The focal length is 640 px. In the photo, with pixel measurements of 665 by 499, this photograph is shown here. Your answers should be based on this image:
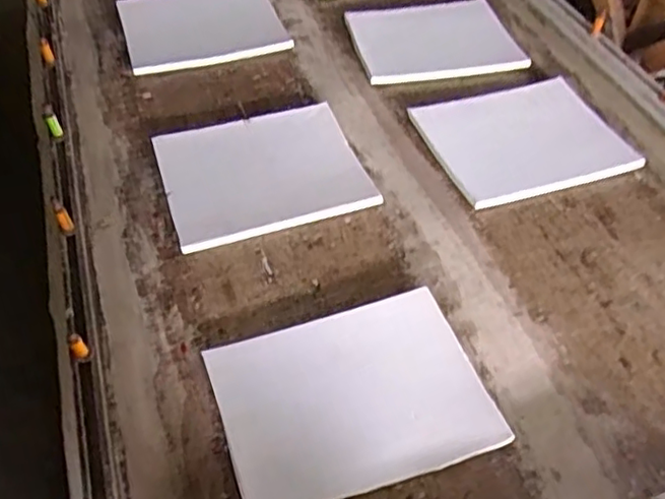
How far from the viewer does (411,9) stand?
1.102m

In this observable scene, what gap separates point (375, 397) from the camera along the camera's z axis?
0.657 meters

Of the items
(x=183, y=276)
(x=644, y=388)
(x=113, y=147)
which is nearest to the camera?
(x=644, y=388)

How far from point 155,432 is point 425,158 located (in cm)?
50.8

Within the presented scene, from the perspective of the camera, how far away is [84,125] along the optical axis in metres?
0.922

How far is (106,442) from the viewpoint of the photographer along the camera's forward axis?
0.648 m

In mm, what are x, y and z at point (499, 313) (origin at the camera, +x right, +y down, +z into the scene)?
(195, 74, 747)

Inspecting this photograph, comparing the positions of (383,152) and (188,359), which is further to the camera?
(383,152)

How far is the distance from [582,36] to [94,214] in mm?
813

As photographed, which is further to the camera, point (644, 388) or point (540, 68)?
point (540, 68)

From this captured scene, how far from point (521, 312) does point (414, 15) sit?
594 mm

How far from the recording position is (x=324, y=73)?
100.6 cm

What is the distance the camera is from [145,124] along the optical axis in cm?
93.2

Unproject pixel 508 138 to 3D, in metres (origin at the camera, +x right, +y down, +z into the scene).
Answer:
(0.253, -0.160, 0.913)

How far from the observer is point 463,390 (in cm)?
66.1

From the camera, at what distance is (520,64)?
3.310 feet

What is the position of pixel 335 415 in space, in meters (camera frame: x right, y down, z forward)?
(0.003, 0.167, 0.649)

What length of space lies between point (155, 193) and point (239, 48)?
318 millimetres

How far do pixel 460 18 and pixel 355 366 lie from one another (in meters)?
0.689

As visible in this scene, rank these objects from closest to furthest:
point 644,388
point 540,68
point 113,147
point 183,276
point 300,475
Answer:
point 300,475
point 644,388
point 183,276
point 113,147
point 540,68

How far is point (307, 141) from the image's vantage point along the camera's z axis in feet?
2.969

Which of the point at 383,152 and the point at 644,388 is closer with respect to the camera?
the point at 644,388

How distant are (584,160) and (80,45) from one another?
798mm
